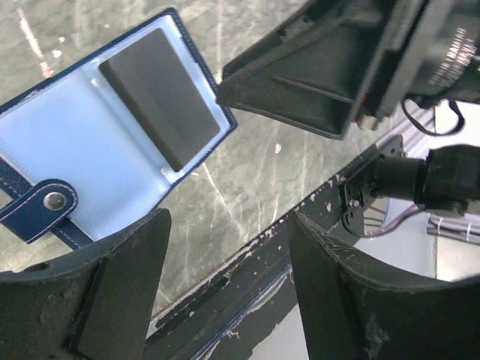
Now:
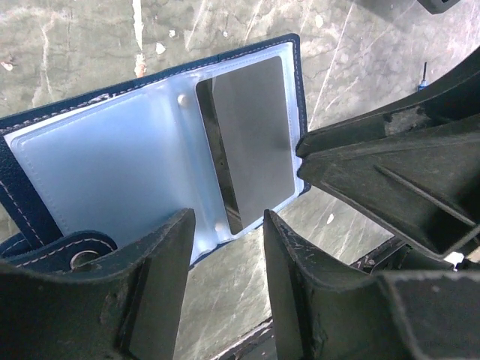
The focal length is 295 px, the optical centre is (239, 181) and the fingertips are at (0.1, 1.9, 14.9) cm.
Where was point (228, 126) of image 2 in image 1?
[138, 92]
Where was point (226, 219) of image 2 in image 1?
[167, 164]
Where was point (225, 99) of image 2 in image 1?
[127, 72]
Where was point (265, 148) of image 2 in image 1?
[179, 102]
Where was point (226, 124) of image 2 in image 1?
[136, 91]
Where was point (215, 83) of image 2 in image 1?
[113, 62]
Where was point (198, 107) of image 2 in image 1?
[108, 83]
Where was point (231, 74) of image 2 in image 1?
[124, 52]
